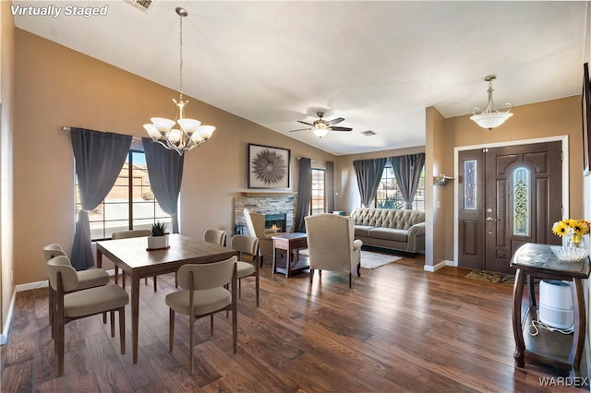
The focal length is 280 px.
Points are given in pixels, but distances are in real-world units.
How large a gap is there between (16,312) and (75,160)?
6.75ft

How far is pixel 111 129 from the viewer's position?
4.35m

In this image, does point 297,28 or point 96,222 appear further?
point 96,222

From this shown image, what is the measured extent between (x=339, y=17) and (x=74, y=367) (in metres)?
3.77

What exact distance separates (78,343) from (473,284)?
4798mm

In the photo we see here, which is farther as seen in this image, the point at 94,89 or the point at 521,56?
the point at 94,89

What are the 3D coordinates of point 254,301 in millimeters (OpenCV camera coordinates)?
(-503, 1282, 3393)

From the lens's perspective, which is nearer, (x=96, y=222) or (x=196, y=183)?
(x=96, y=222)

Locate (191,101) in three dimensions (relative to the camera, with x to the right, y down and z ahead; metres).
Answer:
(-1.95, -1.78, 5.21)

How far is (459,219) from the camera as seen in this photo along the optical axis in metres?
5.06

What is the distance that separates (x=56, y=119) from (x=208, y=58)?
7.58 feet

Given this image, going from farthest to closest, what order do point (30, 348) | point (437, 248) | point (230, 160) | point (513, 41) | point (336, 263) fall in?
point (230, 160) → point (437, 248) → point (336, 263) → point (513, 41) → point (30, 348)

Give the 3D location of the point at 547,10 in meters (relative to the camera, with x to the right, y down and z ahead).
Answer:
(2.24, -1.66, 2.47)

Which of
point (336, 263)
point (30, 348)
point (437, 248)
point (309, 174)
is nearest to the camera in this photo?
point (30, 348)

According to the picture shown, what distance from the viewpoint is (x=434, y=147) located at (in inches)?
189

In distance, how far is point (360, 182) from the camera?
8055mm

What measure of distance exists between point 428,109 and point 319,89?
1968 mm

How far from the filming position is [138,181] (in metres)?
4.87

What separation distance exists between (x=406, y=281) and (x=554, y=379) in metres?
2.19

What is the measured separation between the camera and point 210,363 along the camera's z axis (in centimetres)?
217

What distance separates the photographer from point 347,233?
12.4 ft

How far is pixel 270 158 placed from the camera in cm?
655

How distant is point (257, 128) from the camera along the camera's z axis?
20.8ft
